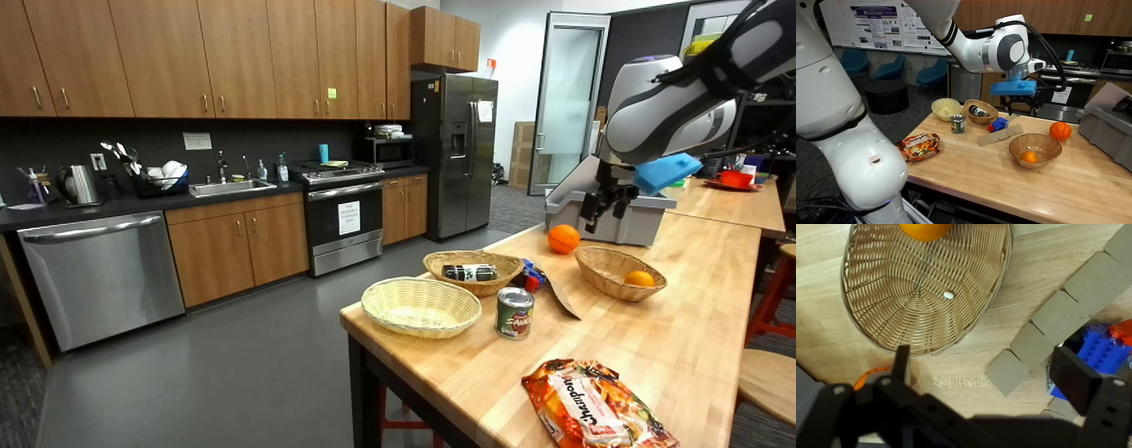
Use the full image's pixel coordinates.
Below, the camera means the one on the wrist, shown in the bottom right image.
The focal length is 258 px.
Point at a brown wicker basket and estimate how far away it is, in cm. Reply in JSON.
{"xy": [919, 323], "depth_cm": 34.3}
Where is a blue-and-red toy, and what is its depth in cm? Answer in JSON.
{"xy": [1103, 353], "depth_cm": 27.0}
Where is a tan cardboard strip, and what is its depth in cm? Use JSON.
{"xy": [1059, 312], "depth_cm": 28.6}
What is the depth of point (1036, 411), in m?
0.395
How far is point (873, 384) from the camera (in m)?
0.111
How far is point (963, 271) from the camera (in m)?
0.305
